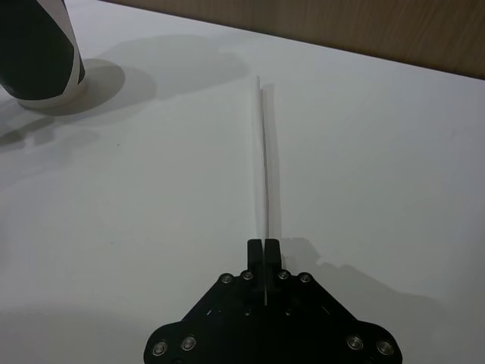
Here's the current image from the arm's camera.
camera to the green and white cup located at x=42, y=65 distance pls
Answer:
Roughly 231 millimetres.
